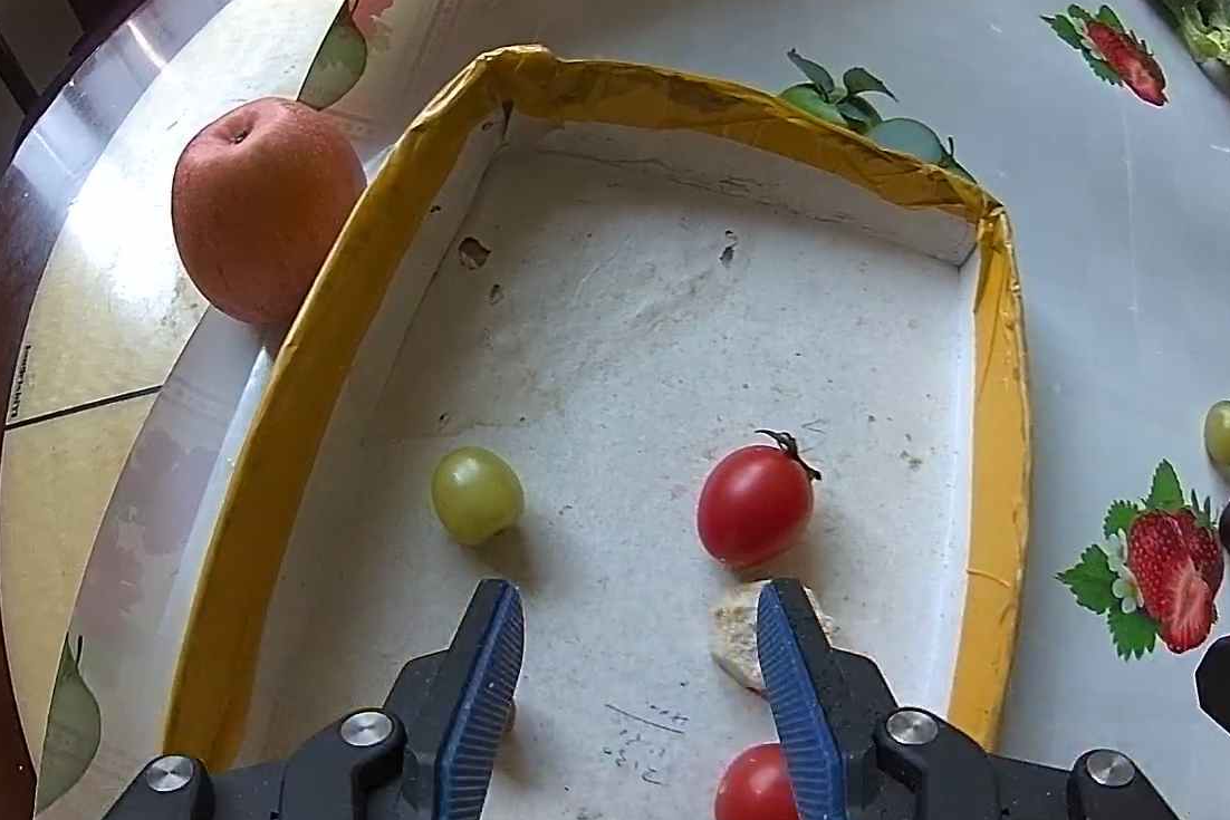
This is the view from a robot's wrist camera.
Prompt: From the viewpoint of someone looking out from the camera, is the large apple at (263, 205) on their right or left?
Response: Left

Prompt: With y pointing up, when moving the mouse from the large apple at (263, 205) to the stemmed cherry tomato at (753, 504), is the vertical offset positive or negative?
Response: Negative

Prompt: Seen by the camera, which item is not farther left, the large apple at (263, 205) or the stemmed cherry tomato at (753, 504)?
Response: The stemmed cherry tomato

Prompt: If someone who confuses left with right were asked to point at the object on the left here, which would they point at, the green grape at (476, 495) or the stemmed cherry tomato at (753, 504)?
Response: The stemmed cherry tomato

